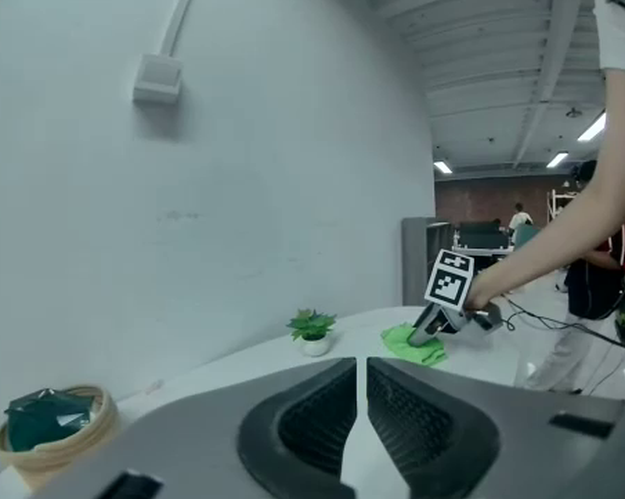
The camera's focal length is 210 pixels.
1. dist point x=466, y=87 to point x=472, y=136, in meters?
Roughly 1.696 m.
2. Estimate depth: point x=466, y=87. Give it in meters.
About 1.634 m from the camera.
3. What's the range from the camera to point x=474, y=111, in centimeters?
Its depth is about 195.9 cm.
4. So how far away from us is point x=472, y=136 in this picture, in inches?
Roughly 112.2 in from the viewpoint.
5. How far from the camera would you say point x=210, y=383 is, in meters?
About 0.358 m.
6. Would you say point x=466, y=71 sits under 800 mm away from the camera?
Nope.
